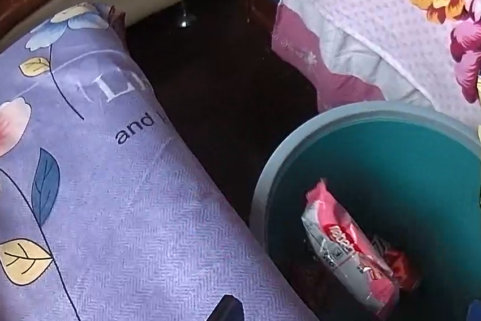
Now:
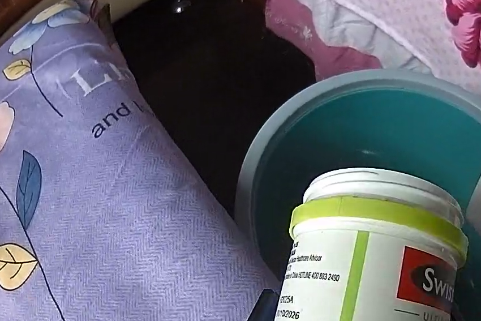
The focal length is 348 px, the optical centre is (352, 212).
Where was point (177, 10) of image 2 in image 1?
[182, 24]
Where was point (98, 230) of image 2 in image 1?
[120, 234]
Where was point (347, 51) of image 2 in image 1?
[350, 79]
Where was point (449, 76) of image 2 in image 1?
[448, 110]
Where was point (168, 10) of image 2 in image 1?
[174, 23]
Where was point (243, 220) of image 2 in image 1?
[258, 236]
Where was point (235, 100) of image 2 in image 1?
[234, 119]
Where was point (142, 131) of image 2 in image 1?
[166, 142]
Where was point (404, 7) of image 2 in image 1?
[410, 42]
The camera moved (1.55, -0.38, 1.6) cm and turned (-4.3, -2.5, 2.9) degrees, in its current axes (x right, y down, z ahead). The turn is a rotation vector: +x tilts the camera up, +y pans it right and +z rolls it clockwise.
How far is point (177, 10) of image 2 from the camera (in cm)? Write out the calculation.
Match in image 1: (182, 24)
Lens distortion: too large to triangulate
Depth ≈ 88.9 cm
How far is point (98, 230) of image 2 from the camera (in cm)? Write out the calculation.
Match in image 1: (120, 234)
Lens distortion: too large to triangulate
Depth ≈ 14.7 cm
